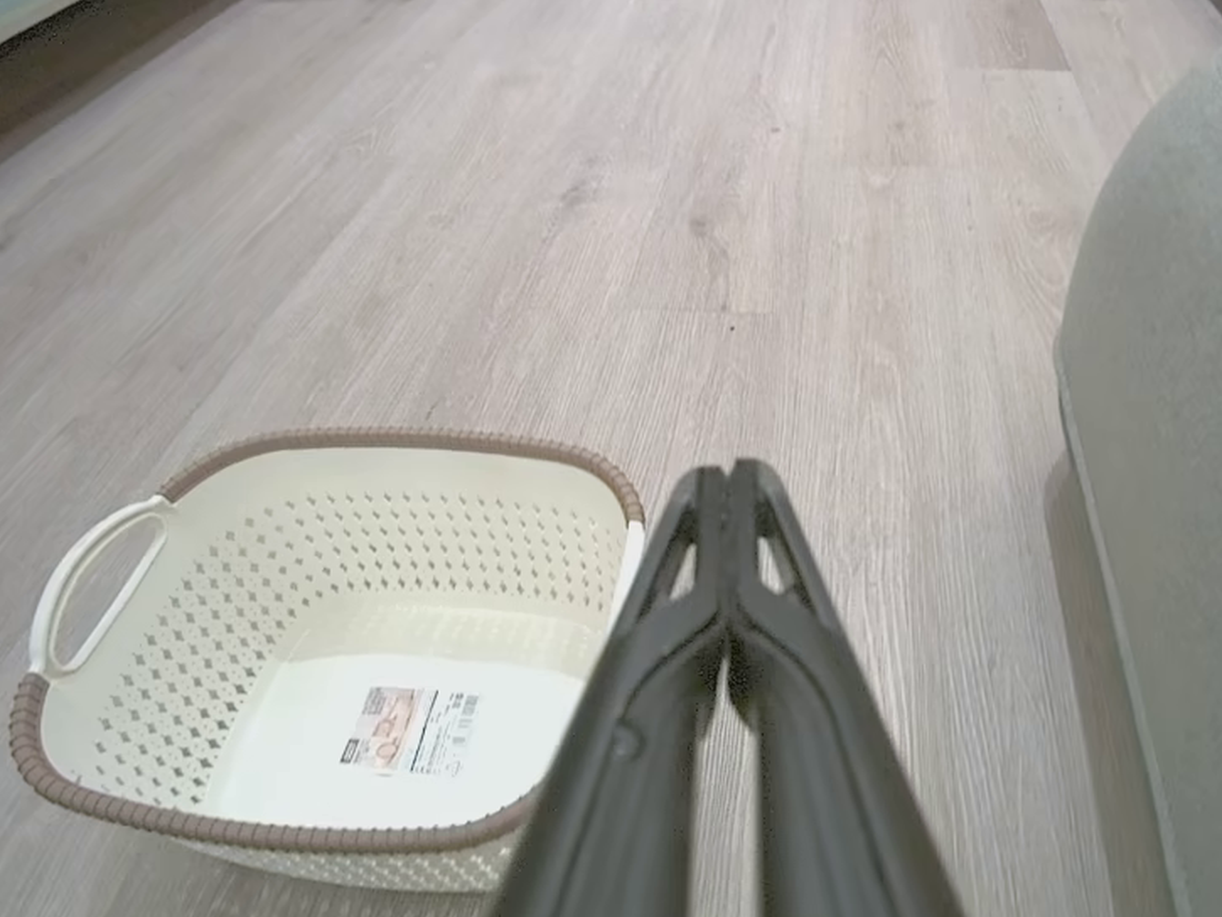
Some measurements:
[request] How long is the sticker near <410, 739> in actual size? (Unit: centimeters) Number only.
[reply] 7.6
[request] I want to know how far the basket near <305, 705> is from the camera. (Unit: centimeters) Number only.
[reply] 54.6
